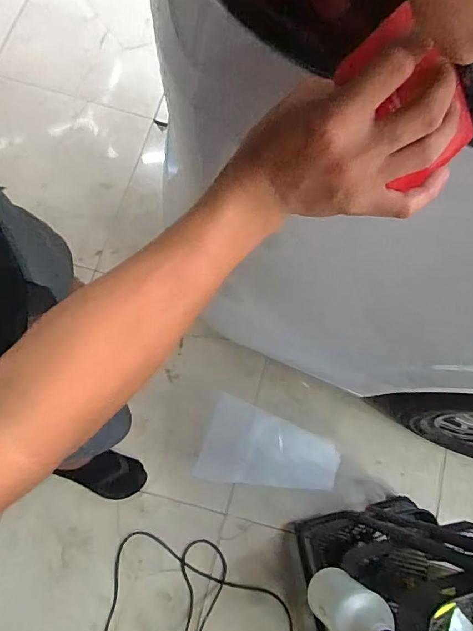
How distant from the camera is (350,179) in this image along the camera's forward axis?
0.283 meters

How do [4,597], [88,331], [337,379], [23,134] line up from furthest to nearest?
1. [23,134]
2. [4,597]
3. [337,379]
4. [88,331]

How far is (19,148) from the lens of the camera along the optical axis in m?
1.508

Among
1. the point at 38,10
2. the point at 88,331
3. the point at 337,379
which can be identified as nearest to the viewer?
the point at 88,331

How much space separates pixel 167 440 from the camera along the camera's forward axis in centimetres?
123.5

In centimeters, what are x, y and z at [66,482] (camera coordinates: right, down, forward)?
(-48.0, 47.4, 120.4)

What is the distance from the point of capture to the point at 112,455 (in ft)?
3.948

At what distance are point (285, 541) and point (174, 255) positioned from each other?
110.5 centimetres

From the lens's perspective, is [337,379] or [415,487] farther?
[415,487]

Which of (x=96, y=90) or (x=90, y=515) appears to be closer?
(x=90, y=515)

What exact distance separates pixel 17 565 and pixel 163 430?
0.517 m

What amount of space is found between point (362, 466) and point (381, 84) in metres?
1.177

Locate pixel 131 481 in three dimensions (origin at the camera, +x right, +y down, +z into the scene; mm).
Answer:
(-292, 462, 1181)

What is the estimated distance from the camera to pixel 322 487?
47.84 inches

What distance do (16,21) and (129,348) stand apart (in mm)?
1915

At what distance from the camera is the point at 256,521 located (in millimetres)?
1177

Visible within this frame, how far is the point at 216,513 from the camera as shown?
1.178 metres

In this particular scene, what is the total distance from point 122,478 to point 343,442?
0.643 metres

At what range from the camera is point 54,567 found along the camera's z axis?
3.663 feet

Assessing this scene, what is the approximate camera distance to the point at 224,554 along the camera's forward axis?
1147 millimetres

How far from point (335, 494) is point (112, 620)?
0.668 meters

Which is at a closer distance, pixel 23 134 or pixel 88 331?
pixel 88 331

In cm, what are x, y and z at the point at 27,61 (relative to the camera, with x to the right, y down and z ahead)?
(-72.7, -87.6, 160.5)
